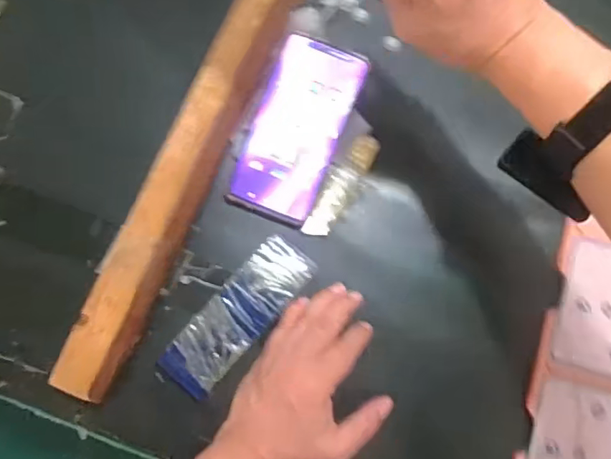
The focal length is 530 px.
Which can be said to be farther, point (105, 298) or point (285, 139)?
point (285, 139)

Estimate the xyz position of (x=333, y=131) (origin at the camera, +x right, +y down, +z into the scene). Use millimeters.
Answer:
(24, -85, 463)

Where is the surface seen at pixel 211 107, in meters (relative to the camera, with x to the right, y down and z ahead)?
(-0.077, -0.100, 0.436)

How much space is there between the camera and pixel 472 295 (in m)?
0.47

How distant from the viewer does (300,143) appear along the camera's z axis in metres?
0.46

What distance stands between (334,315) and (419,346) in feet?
0.31

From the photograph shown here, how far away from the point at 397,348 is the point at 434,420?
6.8 cm

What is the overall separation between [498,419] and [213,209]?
0.30 meters

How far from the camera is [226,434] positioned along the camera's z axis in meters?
0.41

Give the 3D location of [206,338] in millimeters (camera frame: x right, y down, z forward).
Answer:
(-80, 88, 429)

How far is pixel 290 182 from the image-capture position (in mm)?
458

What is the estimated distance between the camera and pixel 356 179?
0.47m

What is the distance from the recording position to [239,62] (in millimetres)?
446

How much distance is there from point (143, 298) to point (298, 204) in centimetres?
14.9

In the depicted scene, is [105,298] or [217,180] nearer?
[105,298]

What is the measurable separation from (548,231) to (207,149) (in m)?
0.30

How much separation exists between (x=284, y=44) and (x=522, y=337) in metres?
0.33

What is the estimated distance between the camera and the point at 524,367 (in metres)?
0.45

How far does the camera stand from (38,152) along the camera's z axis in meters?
0.47

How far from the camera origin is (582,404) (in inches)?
17.57
